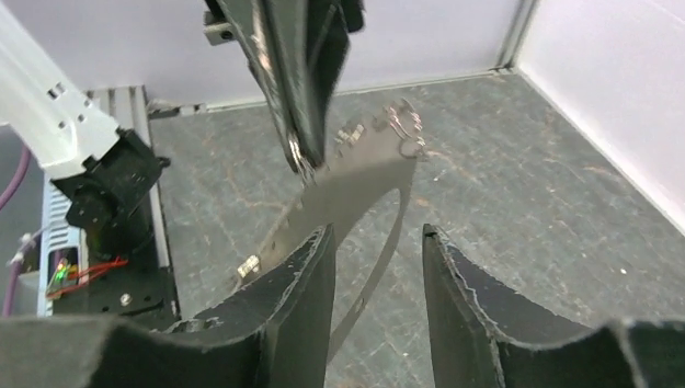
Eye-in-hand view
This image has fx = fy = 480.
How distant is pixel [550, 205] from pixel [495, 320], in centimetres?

Estimated: 67.8 centimetres.

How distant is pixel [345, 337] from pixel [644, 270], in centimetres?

Estimated: 42.7 centimetres.

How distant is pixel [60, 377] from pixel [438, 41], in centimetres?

Estimated: 96.4 centimetres.

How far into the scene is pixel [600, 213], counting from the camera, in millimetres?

Looks like 689 millimetres.

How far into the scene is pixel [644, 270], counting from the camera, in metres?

Around 0.620 metres.

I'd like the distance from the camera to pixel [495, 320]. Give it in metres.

It's 0.075 metres away.

